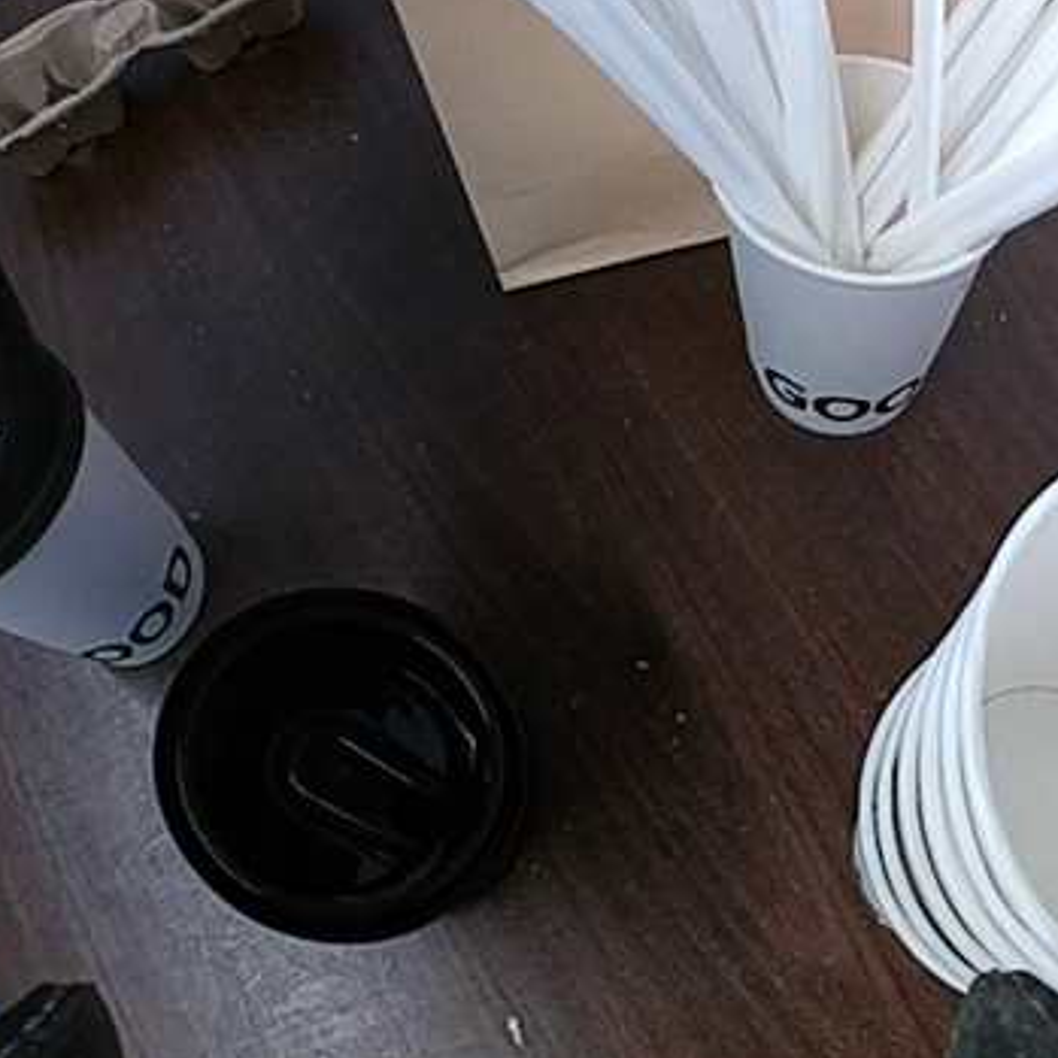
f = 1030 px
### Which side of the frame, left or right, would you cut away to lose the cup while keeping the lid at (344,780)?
Left

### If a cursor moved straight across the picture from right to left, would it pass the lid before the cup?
Yes

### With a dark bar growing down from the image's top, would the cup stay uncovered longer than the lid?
No

